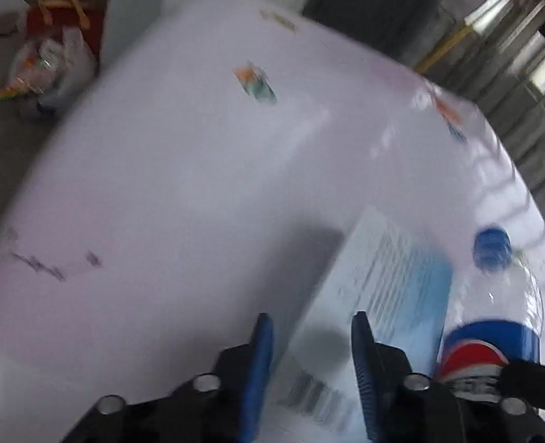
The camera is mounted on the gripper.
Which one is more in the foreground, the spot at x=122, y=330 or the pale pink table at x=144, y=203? I'd say the spot at x=122, y=330.
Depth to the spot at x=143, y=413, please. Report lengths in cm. 7.2 cm.
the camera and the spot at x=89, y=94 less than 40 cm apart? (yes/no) yes
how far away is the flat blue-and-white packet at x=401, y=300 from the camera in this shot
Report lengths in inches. Maybe 5.8 in.
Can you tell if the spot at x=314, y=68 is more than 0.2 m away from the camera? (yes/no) yes
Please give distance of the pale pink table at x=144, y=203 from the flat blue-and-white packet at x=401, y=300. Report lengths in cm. It comes to 14.2 cm.
